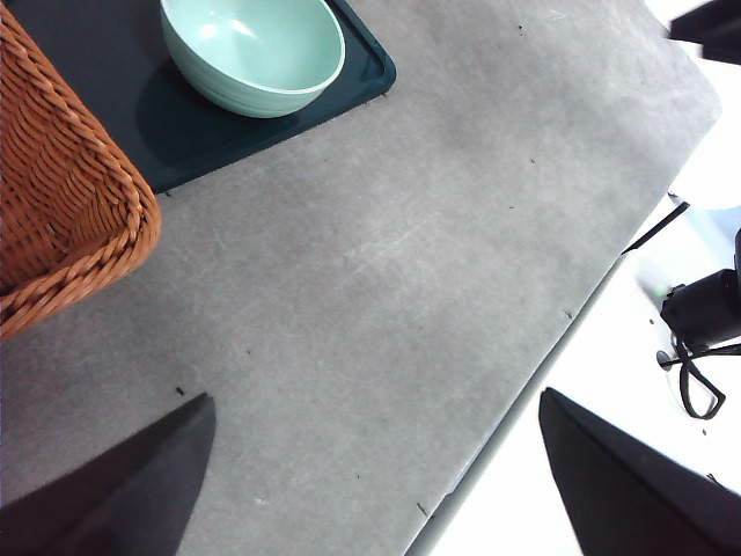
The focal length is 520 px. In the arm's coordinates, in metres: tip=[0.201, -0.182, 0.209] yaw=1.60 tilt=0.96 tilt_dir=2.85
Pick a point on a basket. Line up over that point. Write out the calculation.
Basket: pixel (78, 207)
Going straight down, the gripper lands at: (232, 508)
Gap right in the picture ~ -0.103 m
Gap up in the picture ~ 0.130 m
Picture right, in the arm's axes = (cos(yaw), sin(yaw)) = (cos(1.60), sin(1.60)) = (-0.029, 1.000)
Picture up, in the arm's axes = (-sin(yaw), cos(yaw)) = (-1.000, -0.029)
Move = gap right * picture right + gap up * picture up = -0.103 * (-0.029, 1.000) + 0.130 * (-1.000, -0.029) = (-0.127, -0.107) m
Target = tip + move = (0.201, -0.182) + (-0.127, -0.107) = (0.074, -0.289) m
Distance to move = sqrt((-0.127)**2 + (-0.107)**2) = 0.166 m
Already lined up (within 0.02 m)? 0.166 >= 0.02, so no
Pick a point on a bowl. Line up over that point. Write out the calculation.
Bowl: pixel (261, 58)
Going straight down, the gripper lands at: (232, 508)
Gap right in the picture ~ -0.026 m (measured parallel to the ground, though from here the point appears right of the landing spot)
Gap up in the picture ~ 0.308 m
Picture right, in the arm's axes = (cos(yaw), sin(yaw)) = (cos(1.60), sin(1.60)) = (-0.029, 1.000)
Picture up, in the arm's axes = (-sin(yaw), cos(yaw)) = (-1.000, -0.029)
Move = gap right * picture right + gap up * picture up = -0.026 * (-0.029, 1.000) + 0.308 * (-1.000, -0.029) = (-0.307, -0.035) m
Target = tip + move = (0.201, -0.182) + (-0.307, -0.035) = (-0.106, -0.217) m
Distance to move = sqrt((-0.307)**2 + (-0.035)**2) = 0.309 m
Already lined up (within 0.02 m)? 0.309 >= 0.02, so no
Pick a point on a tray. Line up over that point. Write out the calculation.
Tray: pixel (174, 133)
Going straight down, the gripper lands at: (232, 508)
Gap right in the picture ~ -0.071 m
Gap up in the picture ~ 0.218 m
Picture right, in the arm's axes = (cos(yaw), sin(yaw)) = (cos(1.60), sin(1.60)) = (-0.029, 1.000)
Picture up, in the arm's axes = (-sin(yaw), cos(yaw)) = (-1.000, -0.029)
Move = gap right * picture right + gap up * picture up = -0.071 * (-0.029, 1.000) + 0.218 * (-1.000, -0.029) = (-0.216, -0.077) m
Target = tip + move = (0.201, -0.182) + (-0.216, -0.077) = (-0.015, -0.259) m
Distance to move = sqrt((-0.216)**2 + (-0.077)**2) = 0.229 m
Already lined up (within 0.02 m)? 0.229 >= 0.02, so no
